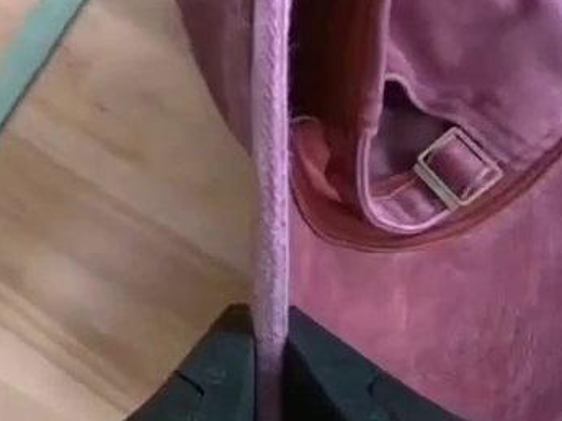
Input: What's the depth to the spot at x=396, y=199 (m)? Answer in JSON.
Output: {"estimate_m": 0.172}
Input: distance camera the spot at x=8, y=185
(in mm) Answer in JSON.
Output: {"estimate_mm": 181}
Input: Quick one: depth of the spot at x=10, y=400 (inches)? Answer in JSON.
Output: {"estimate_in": 6.9}
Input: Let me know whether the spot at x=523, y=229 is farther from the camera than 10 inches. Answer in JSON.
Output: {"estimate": false}
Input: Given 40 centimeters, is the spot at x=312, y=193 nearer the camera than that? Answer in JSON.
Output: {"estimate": true}
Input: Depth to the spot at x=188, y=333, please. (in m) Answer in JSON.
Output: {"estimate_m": 0.185}
